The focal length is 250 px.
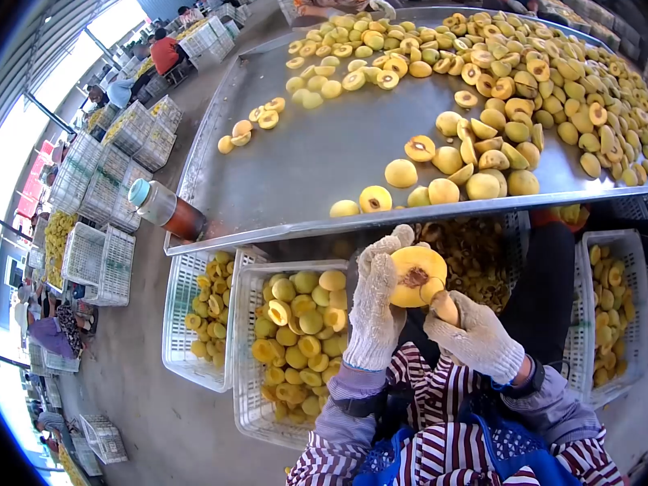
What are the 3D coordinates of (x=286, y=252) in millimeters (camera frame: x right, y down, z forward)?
(-138, 35, 908)

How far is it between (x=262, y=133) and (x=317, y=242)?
19.25 inches

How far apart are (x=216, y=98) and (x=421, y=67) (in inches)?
31.98

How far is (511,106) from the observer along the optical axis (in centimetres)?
42.8

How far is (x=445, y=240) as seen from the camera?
0.709 metres

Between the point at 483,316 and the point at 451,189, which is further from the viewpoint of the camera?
the point at 451,189

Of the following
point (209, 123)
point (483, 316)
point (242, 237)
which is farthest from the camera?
point (209, 123)

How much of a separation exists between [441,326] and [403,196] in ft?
1.122

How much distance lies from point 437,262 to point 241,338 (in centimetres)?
61.7

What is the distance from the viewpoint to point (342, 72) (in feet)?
2.335

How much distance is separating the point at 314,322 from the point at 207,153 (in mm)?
686

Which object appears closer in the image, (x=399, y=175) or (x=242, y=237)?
(x=399, y=175)

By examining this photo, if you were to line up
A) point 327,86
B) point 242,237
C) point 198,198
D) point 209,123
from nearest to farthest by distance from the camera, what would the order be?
1. point 242,237
2. point 327,86
3. point 198,198
4. point 209,123

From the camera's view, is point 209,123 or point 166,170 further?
point 166,170

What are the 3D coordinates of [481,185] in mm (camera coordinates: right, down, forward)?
(294, -109, 392)

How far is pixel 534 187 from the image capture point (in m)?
0.371

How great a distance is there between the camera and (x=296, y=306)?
67.1 centimetres

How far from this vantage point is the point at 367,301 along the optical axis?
0.831 feet

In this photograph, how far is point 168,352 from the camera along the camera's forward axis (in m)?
0.755

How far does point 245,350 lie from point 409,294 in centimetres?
59.2

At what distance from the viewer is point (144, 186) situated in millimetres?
465

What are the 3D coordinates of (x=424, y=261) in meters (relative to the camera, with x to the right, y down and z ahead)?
(0.110, 0.021, 0.258)

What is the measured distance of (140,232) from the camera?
154.0 cm
